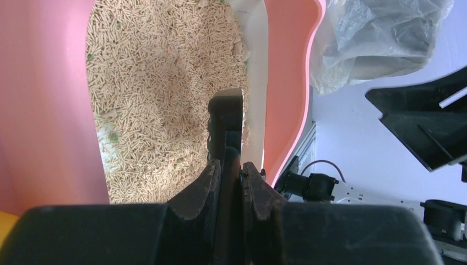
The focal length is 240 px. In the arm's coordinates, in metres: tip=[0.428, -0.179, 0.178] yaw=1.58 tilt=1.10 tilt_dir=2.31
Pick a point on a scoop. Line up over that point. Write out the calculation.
Scoop: at (226, 118)
Spot straight below the gripper: (102, 131)
Gap right in the image ≈ 0.026 m
Gap up in the image ≈ 0.022 m
Image right, in the arm's axes = (cos(yaw), sin(yaw)) = (cos(1.58), sin(1.58)) = (-0.009, 1.000)
Image up, in the arm's axes = (-sin(yaw), cos(yaw)) = (-1.000, -0.009)
Move = gap right × image right + gap up × image up = 0.026 × (-0.009, 1.000) + 0.022 × (-1.000, -0.009) = (-0.022, 0.026) m
Goal = tip + move = (0.428, -0.179) + (-0.022, 0.026) = (0.406, -0.153) m
Length of the move = √((-0.022)² + 0.026²) = 0.034 m
Already lined up (within 0.02 m)? 0.034 ≥ 0.02, so no
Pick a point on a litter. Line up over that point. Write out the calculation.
Litter: at (159, 83)
Spot straight below the gripper: (102, 131)
Gap right in the image ≈ 0.067 m
Gap up in the image ≈ 0.045 m
Image right, in the arm's axes = (cos(yaw), sin(yaw)) = (cos(1.58), sin(1.58)) = (-0.009, 1.000)
Image up, in the arm's axes = (-sin(yaw), cos(yaw)) = (-1.000, -0.009)
Move = gap right × image right + gap up × image up = 0.067 × (-0.009, 1.000) + 0.045 × (-1.000, -0.009) = (-0.046, 0.067) m
Goal = tip + move = (0.428, -0.179) + (-0.046, 0.067) = (0.382, -0.112) m
Length of the move = √((-0.046)² + 0.067²) = 0.081 m
Already lined up (within 0.02 m)? 0.081 ≥ 0.02, so no
